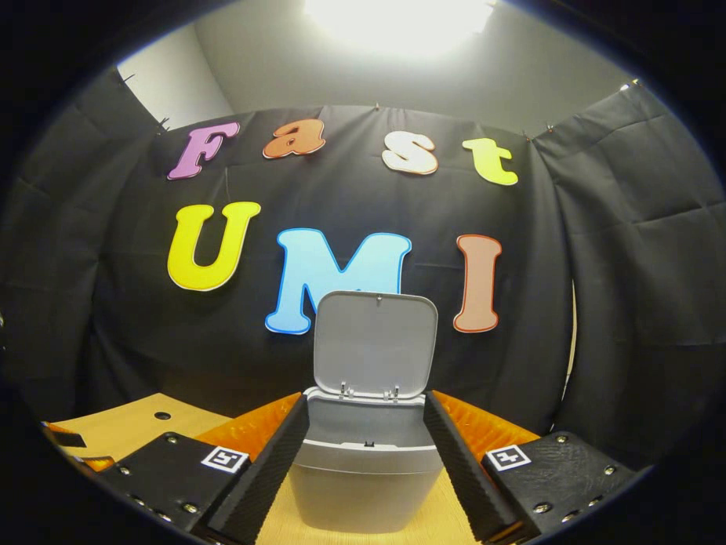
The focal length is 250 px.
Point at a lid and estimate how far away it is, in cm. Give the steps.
Location: (375, 328)
Opposite edges: (315, 341), (433, 349)
Apparent size = sqrt((433 - 315)^2 + (349 - 341)^2) = 118 px
Actual size: about 20.0 cm
Distance from the camera = focal length * actual size / apparent size = 250 * 20.0 / 118 = 42.4 cm
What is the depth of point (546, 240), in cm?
67.1
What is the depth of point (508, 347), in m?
0.678
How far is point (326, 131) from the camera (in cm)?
72.6
